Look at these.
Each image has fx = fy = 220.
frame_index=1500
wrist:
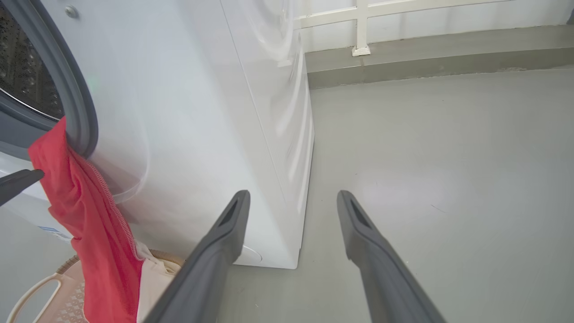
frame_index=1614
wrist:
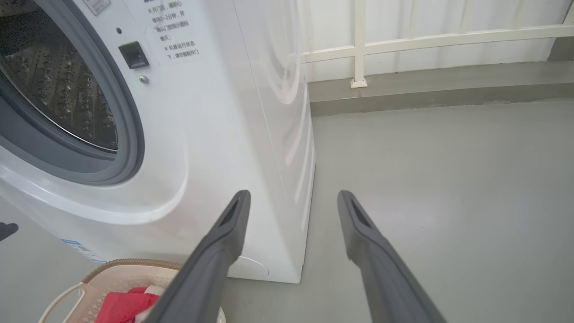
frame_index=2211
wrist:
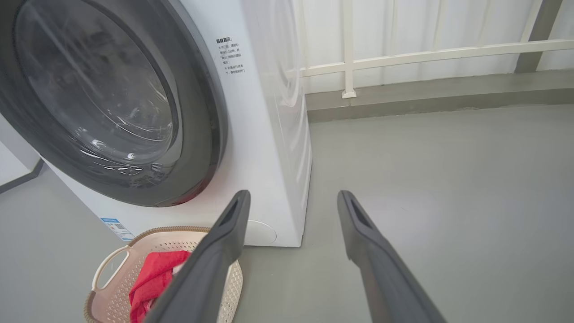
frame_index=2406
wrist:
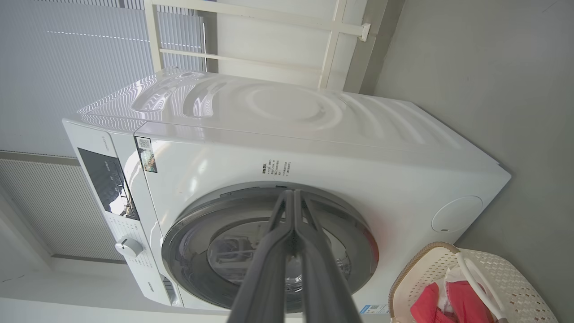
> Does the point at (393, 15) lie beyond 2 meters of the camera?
no
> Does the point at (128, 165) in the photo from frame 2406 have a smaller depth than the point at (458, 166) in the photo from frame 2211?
yes
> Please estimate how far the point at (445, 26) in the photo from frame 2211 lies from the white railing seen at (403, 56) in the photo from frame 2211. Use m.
0.220 meters
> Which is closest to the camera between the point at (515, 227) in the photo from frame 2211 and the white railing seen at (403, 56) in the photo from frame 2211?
the point at (515, 227) in the photo from frame 2211
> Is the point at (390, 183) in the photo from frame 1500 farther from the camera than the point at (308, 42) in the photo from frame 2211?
no
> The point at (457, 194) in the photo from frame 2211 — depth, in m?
0.665 meters
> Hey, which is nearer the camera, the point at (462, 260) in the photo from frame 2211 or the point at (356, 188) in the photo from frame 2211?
the point at (462, 260) in the photo from frame 2211
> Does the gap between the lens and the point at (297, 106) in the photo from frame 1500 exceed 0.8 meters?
no
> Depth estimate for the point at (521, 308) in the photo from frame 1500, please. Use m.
0.328 meters
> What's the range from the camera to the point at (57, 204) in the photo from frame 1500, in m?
0.274 meters
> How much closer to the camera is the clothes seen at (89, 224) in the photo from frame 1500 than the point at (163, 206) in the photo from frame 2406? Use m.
0.164 meters
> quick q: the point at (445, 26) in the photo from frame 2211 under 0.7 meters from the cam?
no
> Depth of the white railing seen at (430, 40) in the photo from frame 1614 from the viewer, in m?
0.929 meters
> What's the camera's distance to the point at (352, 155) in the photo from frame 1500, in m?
0.654 meters
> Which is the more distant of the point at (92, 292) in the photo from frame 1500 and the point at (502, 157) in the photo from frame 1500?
the point at (502, 157) in the photo from frame 1500
